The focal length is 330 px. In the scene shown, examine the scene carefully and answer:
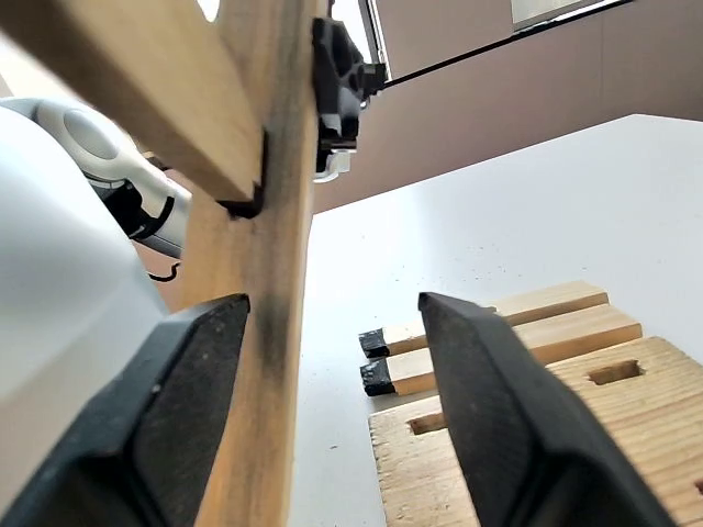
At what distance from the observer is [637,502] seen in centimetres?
4.1

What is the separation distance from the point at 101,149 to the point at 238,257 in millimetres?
236

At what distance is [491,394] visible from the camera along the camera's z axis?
63 mm

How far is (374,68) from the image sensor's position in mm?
149

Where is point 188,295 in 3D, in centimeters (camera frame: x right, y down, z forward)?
(-5.9, 0.5, 12.6)

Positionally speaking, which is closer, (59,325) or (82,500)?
(82,500)

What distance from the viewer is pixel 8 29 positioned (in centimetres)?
5.4

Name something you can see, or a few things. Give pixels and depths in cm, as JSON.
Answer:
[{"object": "leg", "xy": [263, 328], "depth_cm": 11.4}]

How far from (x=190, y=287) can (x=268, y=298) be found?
0.111ft

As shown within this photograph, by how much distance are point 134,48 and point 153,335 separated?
0.195 ft

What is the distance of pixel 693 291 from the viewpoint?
0.297m

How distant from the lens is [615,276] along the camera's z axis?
1.136 feet

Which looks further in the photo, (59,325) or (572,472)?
(59,325)

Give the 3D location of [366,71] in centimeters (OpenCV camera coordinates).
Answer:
(1.0, -9.1, 14.4)

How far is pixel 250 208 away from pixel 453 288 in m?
0.340

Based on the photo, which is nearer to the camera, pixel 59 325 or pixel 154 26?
pixel 154 26

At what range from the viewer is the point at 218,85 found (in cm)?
9.9

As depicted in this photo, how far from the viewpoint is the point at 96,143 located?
0.265m
